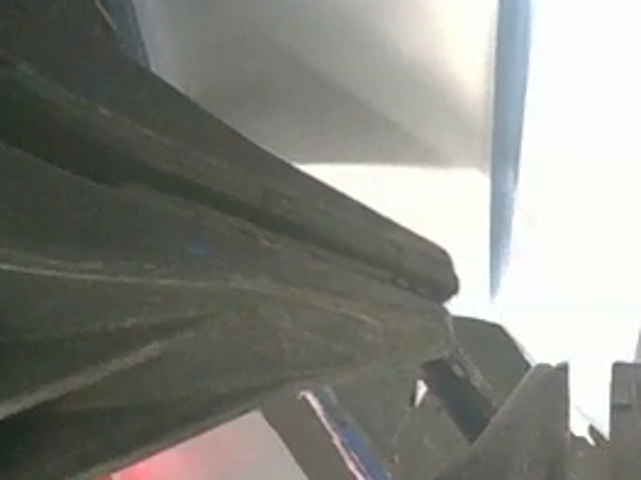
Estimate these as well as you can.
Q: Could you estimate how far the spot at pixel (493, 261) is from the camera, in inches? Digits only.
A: 8.3
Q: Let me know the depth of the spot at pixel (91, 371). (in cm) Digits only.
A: 16.1
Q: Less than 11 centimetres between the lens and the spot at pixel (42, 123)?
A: no
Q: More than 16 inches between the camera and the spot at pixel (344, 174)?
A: no
